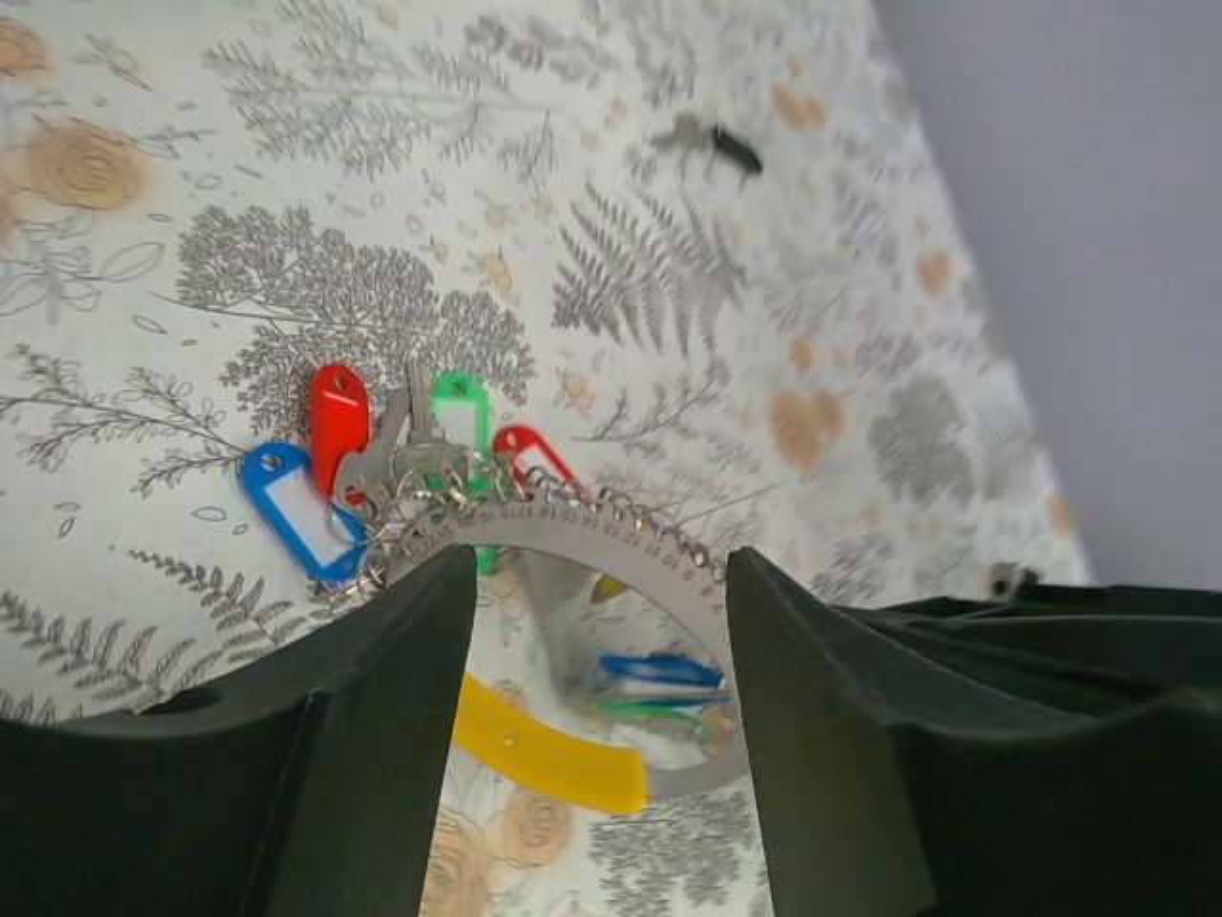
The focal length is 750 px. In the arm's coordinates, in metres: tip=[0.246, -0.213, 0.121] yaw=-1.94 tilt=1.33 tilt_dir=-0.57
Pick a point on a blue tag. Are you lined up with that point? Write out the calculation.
Blue tag: pixel (325, 535)
Where the gripper would land if it went straight down: (372, 635)
Error right in the picture ≈ -0.019 m
Error up in the picture ≈ 0.028 m
Picture right, in the arm's axes = (cos(yaw), sin(yaw)) = (cos(-1.94), sin(-1.94)) = (-0.361, -0.933)
Picture up, in the arm's axes = (-sin(yaw), cos(yaw)) = (0.933, -0.361)
Move = error right · picture right + error up · picture up = -0.019 · (-0.361, -0.933) + 0.028 · (0.933, -0.361) = (0.033, 0.008) m
Goal = tip + move = (0.246, -0.213) + (0.033, 0.008) = (0.279, -0.205) m
Distance to move = √(0.033² + 0.008²) = 0.034 m
Lined up (within 0.02 m)? 0.034 ≥ 0.02, so no
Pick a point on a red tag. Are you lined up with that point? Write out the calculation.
Red tag: pixel (337, 390)
Where the gripper would land if it went straight down: (372, 635)
Error right in the picture ≈ -0.025 m
Error up in the picture ≈ 0.074 m
Picture right, in the arm's axes = (cos(yaw), sin(yaw)) = (cos(-1.94), sin(-1.94)) = (-0.361, -0.933)
Picture up, in the arm's axes = (-sin(yaw), cos(yaw)) = (0.933, -0.361)
Move = error right · picture right + error up · picture up = -0.025 · (-0.361, -0.933) + 0.074 · (0.933, -0.361) = (0.078, -0.003) m
Goal = tip + move = (0.246, -0.213) + (0.078, -0.003) = (0.324, -0.216) m
Distance to move = √(0.078² + (-0.003)²) = 0.078 m
Lined up (within 0.02 m)? 0.078 ≥ 0.02, so no
